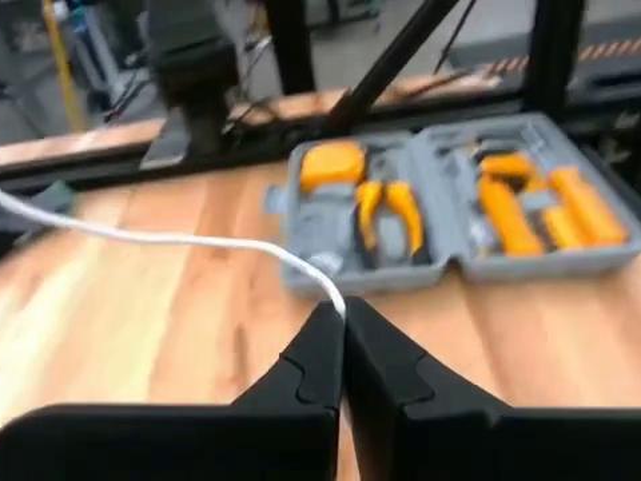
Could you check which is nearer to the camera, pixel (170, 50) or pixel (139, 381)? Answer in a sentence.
Between pixel (170, 50) and pixel (139, 381), the one that comes first in depth is pixel (139, 381).
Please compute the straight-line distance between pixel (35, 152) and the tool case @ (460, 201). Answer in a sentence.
The segment joining pixel (35, 152) and the tool case @ (460, 201) has a length of 61.0 centimetres.
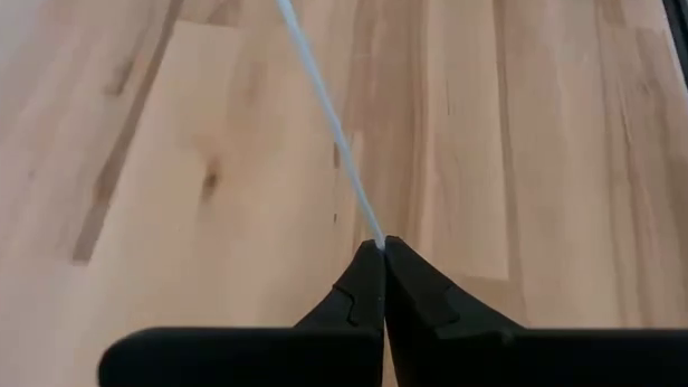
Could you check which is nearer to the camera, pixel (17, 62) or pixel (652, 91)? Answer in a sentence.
Between pixel (17, 62) and pixel (652, 91), the one that comes first in depth is pixel (17, 62).
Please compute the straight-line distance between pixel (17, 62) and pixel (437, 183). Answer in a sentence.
The segment joining pixel (17, 62) and pixel (437, 183) has a length of 25.7 centimetres.
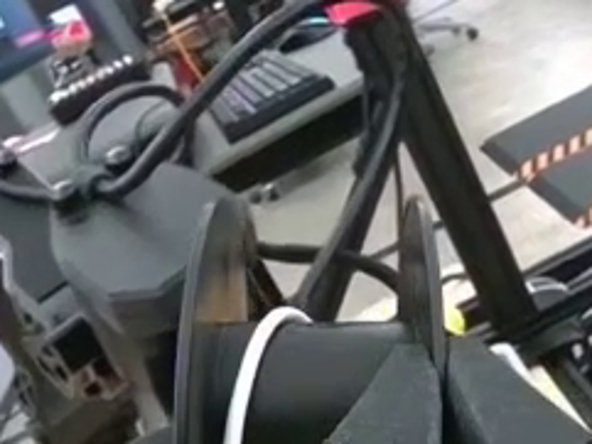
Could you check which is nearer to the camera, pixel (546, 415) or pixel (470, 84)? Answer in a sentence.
Between pixel (546, 415) and pixel (470, 84), the one that comes first in depth is pixel (546, 415).
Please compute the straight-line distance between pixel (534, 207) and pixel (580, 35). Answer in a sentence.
The segment joining pixel (534, 207) and pixel (580, 35) has a length of 157.9 centimetres.
